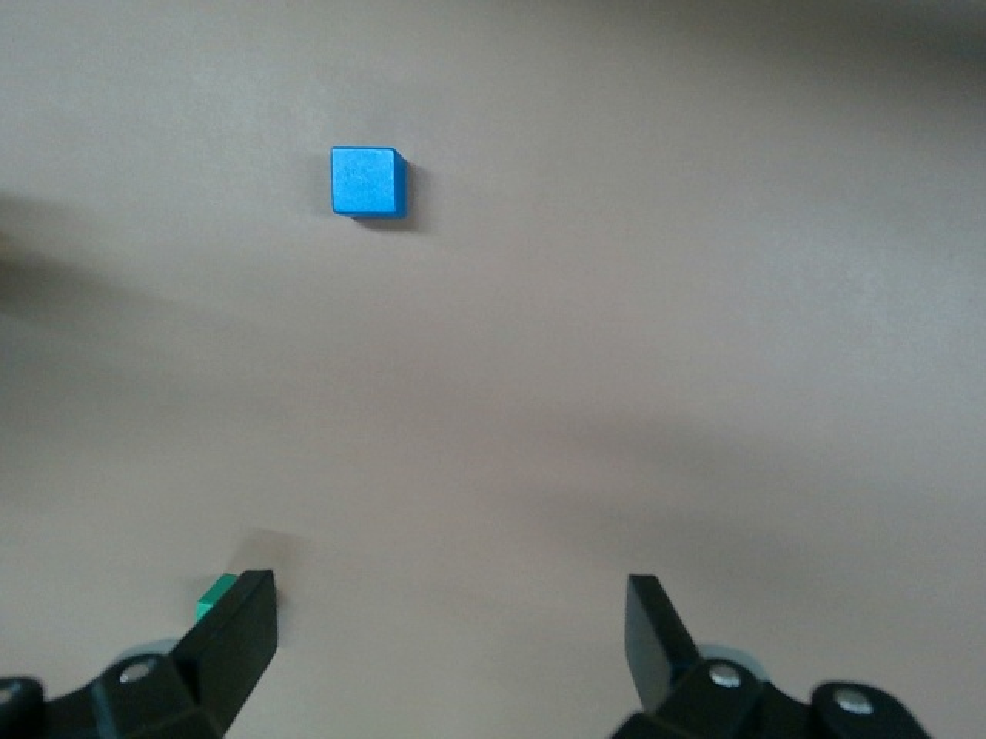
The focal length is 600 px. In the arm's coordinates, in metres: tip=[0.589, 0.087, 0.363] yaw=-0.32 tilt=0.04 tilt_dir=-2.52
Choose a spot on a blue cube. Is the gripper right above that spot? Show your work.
Blue cube: pixel (367, 173)
Spot straight below the gripper: (491, 377)
Error right in the image ≈ -0.088 m
Error up in the image ≈ 0.166 m
Image right, in the arm's axes = (cos(yaw), sin(yaw)) = (cos(-0.32), sin(-0.32)) = (0.949, -0.315)
Image up, in the arm's axes = (-sin(yaw), cos(yaw)) = (0.315, 0.949)
Move = error right * image right + error up * image up = -0.088 * (0.949, -0.315) + 0.166 * (0.315, 0.949) = (-0.031, 0.185) m
Goal = tip + move = (0.589, 0.087) + (-0.031, 0.185) = (0.558, 0.272) m
Distance to move = sqrt((-0.031)^2 + 0.185^2) = 0.188 m
Lined up (within 0.02 m)? 0.188 >= 0.02, so no
